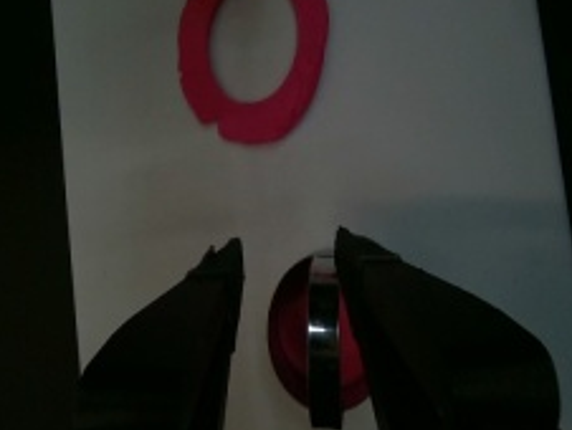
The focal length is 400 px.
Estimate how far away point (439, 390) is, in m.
0.07
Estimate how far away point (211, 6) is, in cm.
22.1
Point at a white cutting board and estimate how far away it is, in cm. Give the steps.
Pixel: (426, 132)
Edges: (70, 199), (557, 162)
Size in the image = sqrt((557 - 70)**2 + (199 - 162)**2) = 488 px
True size ~ 25.7 cm
Distance = focal length * true size / size in the image = 400 * 25.7 / 488 = 21.1 cm
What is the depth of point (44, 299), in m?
0.23
